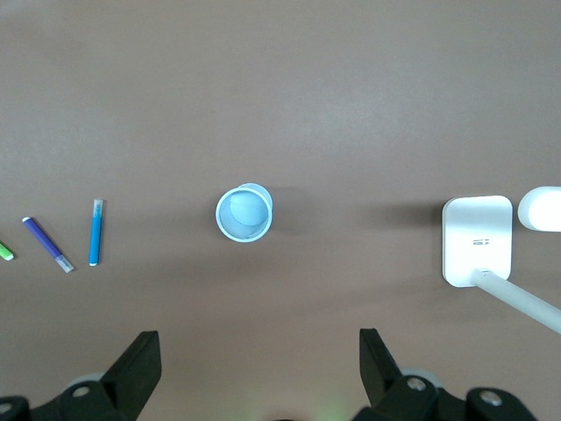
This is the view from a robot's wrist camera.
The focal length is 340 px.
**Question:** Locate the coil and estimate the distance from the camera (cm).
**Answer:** not in this picture

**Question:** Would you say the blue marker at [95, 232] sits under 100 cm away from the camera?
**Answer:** yes

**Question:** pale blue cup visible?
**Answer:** yes

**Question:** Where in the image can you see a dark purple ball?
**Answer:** not found

